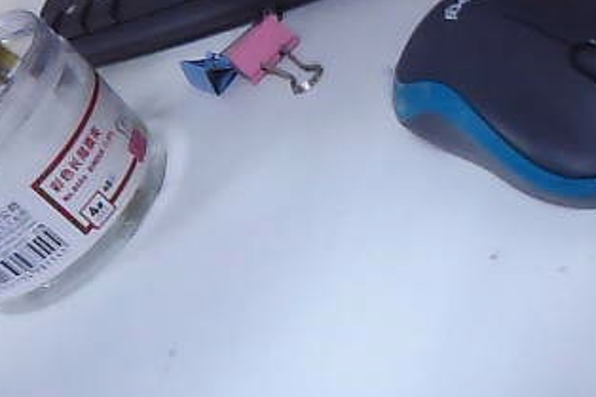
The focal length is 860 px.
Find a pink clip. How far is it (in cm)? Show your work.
Pixel: (272, 40)
Endpoints: (254, 82), (298, 37)
Size in the image = √((298 − 254)² + (82 − 37)²) = 63 px
True size ≈ 2.6 cm
Depth = focal length × true size ÷ size in the image = 860 × 2.6 ÷ 63 = 35.5 cm
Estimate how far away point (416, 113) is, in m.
0.248
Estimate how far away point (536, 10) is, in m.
0.225
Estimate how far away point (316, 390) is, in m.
0.236
